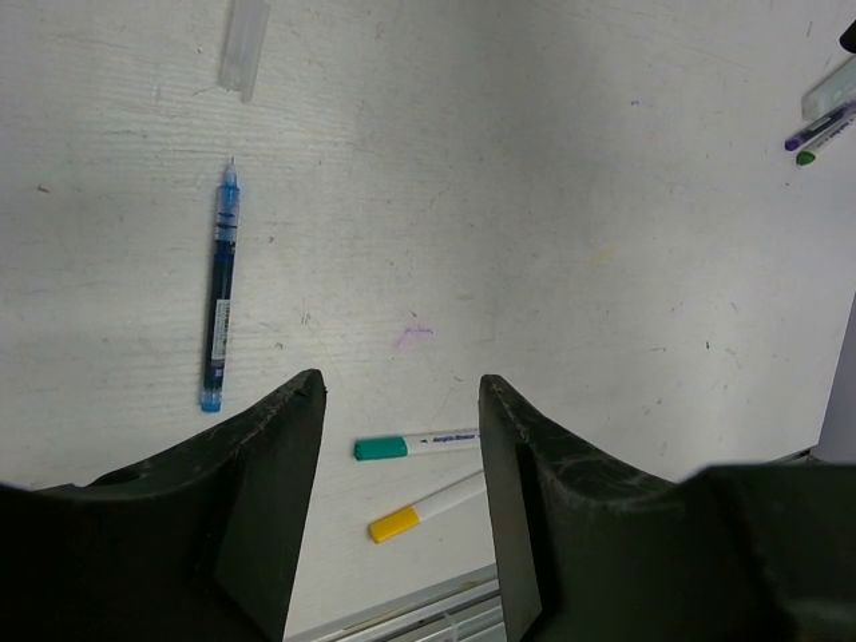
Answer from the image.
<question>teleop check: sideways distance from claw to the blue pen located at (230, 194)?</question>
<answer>Close to 8 cm to the left.</answer>
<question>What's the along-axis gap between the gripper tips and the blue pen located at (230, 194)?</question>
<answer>12 cm forward.</answer>
